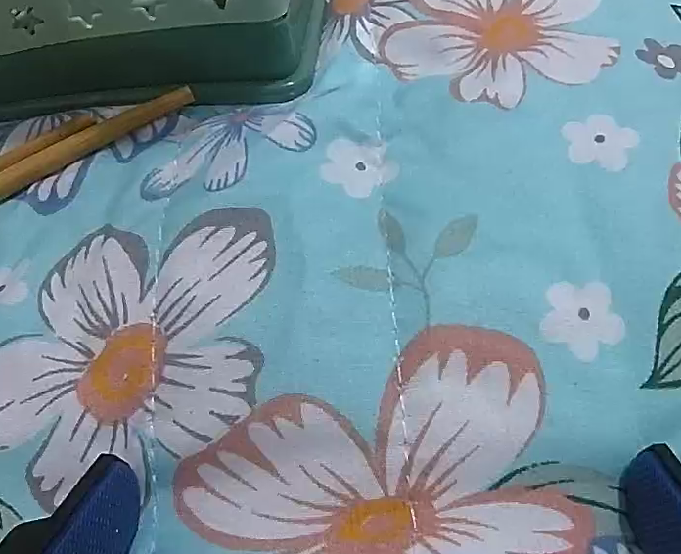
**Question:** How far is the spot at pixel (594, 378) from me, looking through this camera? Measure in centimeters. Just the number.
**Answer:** 10.5

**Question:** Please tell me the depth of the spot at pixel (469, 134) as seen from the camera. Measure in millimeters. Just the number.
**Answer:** 137

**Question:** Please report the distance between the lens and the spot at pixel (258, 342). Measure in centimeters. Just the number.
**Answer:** 11.5

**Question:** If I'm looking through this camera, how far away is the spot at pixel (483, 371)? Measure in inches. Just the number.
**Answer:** 4.2

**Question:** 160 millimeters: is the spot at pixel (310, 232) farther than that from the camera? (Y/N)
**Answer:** N.

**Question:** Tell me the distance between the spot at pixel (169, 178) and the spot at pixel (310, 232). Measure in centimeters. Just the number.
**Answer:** 3.9

